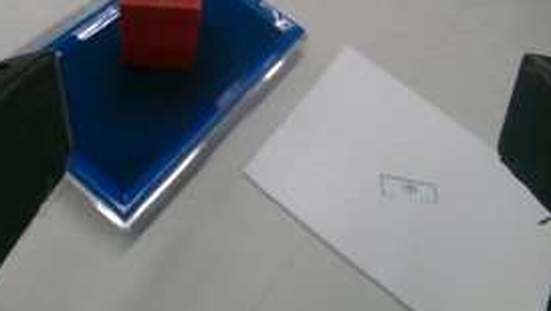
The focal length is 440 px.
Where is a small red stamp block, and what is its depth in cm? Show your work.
Position in the image: (160, 11)
Edges: (122, 24), (198, 29)
Size in the image = sqrt((198 - 122)^2 + (29 - 24)^2) = 76 px
Actual size ≈ 3.1 cm
Depth = focal length * actual size / size in the image = 440 * 3.1 / 76 = 17.9 cm
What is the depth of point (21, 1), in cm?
22.5
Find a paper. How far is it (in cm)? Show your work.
Position in the image: (394, 184)
Edges: (297, 106), (544, 304)
Size in the image = sqrt((544 - 297)^2 + (304 - 106)^2) = 317 px
Actual size ≈ 14.8 cm
Depth = focal length * actual size / size in the image = 440 * 14.8 / 317 = 20.5 cm
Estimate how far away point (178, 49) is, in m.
0.196
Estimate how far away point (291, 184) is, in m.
0.206
